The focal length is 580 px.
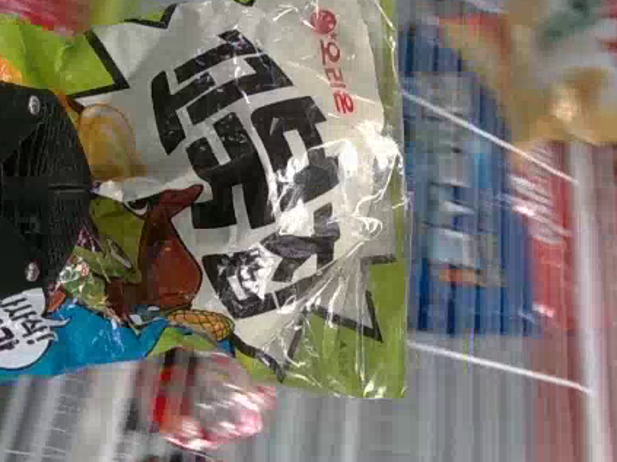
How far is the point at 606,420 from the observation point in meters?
0.414

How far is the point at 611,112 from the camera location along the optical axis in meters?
0.395

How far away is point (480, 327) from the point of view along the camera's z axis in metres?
0.445

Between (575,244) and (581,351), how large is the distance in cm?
8.2

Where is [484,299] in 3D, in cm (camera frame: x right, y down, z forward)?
(13.3, 5.1, 44.7)

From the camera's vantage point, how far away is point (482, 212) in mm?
456

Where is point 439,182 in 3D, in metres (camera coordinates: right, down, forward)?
(0.105, -0.039, 0.464)

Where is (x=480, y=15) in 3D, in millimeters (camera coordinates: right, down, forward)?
(150, -189, 494)

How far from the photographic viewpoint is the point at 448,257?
0.455 meters

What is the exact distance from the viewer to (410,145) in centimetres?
47.7

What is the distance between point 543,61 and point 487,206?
11.7 centimetres

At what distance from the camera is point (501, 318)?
445mm

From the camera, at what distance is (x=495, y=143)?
1.505 ft

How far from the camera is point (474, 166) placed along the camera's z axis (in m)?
0.460
